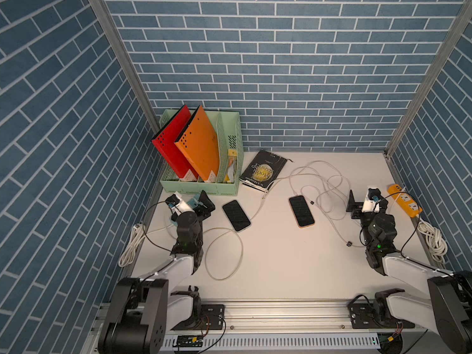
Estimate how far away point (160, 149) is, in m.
0.878
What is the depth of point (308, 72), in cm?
93.1
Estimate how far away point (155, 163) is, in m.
1.156
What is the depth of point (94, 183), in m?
0.741
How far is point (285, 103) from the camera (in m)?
1.049
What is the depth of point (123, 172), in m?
0.886
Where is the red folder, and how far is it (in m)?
(163, 141), 0.876 m
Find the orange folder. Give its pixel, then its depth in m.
(201, 142), 1.005 m
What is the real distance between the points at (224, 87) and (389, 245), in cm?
84.8
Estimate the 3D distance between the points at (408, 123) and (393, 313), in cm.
85.1
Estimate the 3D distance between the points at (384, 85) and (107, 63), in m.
1.074
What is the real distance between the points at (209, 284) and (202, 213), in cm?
26.0
